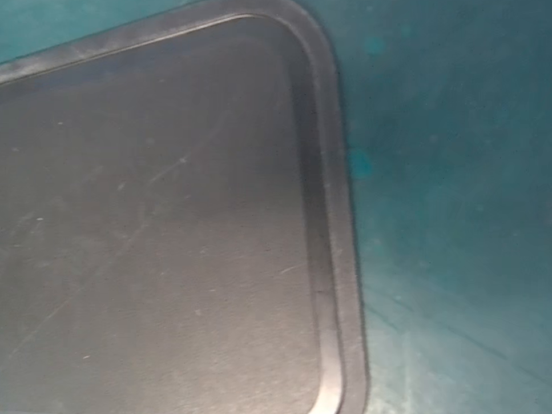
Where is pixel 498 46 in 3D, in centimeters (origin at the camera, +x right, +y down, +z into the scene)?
(8.2, -5.5, 15.8)

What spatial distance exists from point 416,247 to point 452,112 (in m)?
0.051

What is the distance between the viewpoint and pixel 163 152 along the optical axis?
186 mm

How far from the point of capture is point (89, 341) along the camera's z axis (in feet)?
0.635

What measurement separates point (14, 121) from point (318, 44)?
0.552 ft

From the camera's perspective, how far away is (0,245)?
208mm

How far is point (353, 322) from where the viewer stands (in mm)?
166

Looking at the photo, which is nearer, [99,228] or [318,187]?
[318,187]

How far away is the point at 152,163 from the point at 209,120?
35 millimetres

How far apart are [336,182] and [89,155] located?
0.416ft

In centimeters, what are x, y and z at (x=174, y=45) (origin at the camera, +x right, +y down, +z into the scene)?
(-4.9, -7.1, 18.7)

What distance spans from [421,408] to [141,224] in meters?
0.149

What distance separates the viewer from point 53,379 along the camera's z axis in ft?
0.651

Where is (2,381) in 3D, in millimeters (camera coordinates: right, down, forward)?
(-163, 96, 206)

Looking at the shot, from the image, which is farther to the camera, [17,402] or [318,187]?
[17,402]

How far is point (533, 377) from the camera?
0.151m

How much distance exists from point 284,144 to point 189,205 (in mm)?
52

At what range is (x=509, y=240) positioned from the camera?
155 mm

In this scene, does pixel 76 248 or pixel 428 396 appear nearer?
pixel 428 396

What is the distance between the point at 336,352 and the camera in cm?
16.7

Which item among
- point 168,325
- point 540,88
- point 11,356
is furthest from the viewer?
point 11,356

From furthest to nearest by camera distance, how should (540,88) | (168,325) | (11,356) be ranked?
(11,356)
(168,325)
(540,88)

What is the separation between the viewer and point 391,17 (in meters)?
0.167
